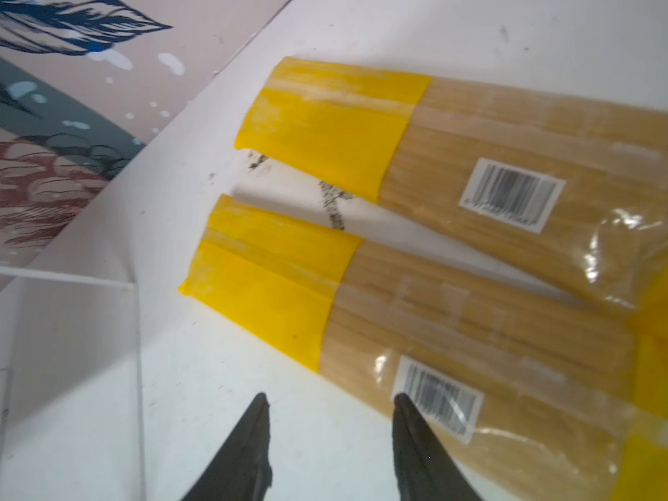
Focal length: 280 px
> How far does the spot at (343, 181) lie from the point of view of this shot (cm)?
Its depth is about 18.9 cm.
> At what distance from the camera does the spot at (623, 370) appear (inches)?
4.3 in from the camera.
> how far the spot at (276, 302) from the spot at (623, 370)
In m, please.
Around 0.170 m, point to point.
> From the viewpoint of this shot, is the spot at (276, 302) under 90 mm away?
No.
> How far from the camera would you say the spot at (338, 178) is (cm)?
It's 19.1 cm away.
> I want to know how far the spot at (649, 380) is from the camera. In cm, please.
The spot at (649, 380) sits about 10.6 cm away.
